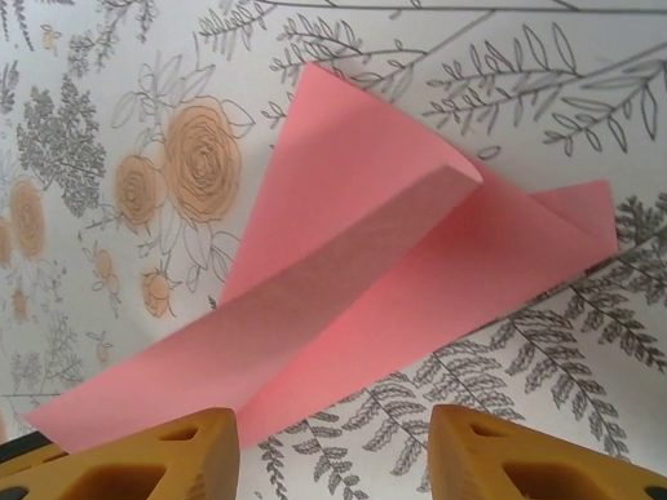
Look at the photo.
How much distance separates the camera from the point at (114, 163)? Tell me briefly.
In this image, the depth of the point at (114, 163) is roughly 0.200 metres.
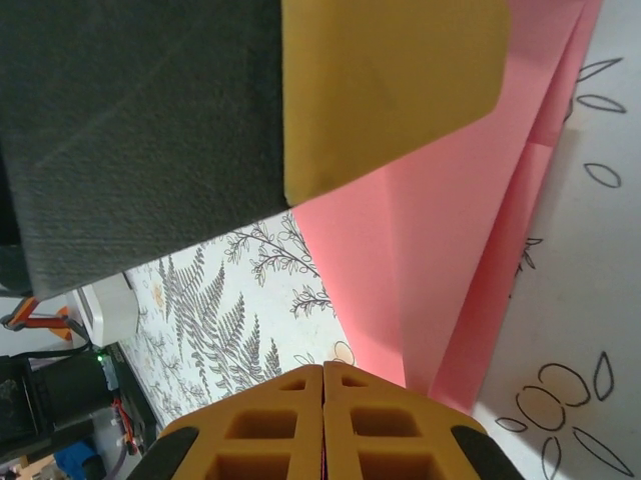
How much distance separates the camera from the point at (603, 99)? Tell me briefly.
In this image, the depth of the point at (603, 99) is roughly 0.062 metres.
